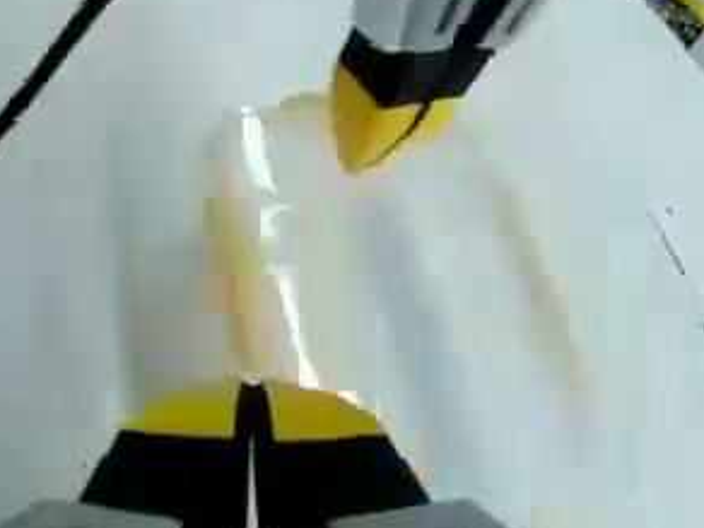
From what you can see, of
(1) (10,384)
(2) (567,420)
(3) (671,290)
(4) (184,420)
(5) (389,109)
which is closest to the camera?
(4) (184,420)

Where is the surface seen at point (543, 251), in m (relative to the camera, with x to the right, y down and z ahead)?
(0.137, -0.004, 0.345)

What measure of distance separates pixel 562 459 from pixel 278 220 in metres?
0.222

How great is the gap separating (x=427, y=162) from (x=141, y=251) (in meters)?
0.199

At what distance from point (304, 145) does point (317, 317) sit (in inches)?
4.40

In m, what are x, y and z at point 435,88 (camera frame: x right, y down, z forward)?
(0.029, -0.056, 0.157)

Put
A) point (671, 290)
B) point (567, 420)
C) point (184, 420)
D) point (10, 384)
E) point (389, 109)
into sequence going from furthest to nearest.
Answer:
point (671, 290), point (567, 420), point (10, 384), point (389, 109), point (184, 420)

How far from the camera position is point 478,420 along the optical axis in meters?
0.263

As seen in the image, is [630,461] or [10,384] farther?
[630,461]

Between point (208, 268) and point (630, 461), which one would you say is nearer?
point (208, 268)

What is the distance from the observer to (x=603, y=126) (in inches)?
18.94

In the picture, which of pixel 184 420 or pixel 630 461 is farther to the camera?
pixel 630 461

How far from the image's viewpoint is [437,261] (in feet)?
0.993

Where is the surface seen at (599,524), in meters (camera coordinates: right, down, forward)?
(0.158, 0.167, 0.259)

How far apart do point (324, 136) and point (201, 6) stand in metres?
0.146

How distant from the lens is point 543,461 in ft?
0.874

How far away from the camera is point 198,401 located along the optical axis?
10.1 cm

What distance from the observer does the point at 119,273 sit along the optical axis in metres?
0.223

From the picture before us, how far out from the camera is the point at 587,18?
2.129 ft

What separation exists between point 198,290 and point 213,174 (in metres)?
0.071

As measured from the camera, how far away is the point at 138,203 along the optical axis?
0.243 meters

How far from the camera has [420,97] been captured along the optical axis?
0.157m

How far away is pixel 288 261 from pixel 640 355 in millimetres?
276
